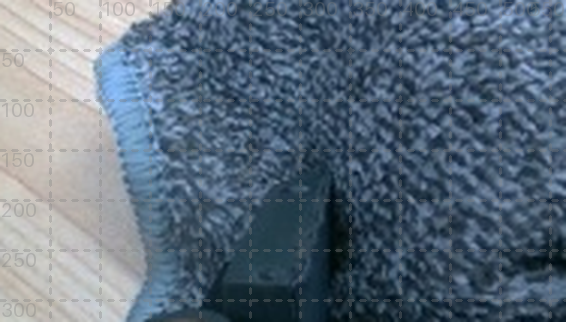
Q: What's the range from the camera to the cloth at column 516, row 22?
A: about 8.4 cm
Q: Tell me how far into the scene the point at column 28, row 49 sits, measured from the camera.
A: about 15.1 cm
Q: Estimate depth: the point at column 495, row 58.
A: about 8.2 cm
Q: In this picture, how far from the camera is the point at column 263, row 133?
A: about 9.8 cm
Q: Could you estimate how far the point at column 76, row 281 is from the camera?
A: about 11.9 cm
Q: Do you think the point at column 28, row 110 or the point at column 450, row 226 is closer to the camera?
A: the point at column 450, row 226
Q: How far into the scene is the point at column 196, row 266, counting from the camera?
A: about 9.3 cm
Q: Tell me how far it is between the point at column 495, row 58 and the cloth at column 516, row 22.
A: about 0.6 cm
